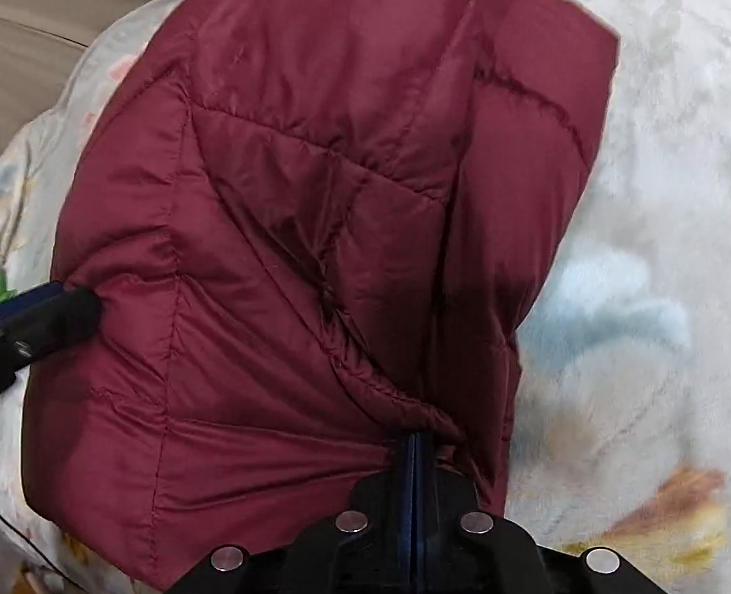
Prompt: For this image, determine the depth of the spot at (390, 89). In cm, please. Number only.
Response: 10.4

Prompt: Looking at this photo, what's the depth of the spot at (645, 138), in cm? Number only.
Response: 13.8

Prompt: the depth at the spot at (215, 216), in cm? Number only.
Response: 12.1

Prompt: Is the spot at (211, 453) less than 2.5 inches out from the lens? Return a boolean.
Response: False

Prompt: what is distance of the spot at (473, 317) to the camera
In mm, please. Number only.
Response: 105

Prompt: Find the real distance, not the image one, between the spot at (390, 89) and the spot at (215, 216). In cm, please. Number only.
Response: 6.5

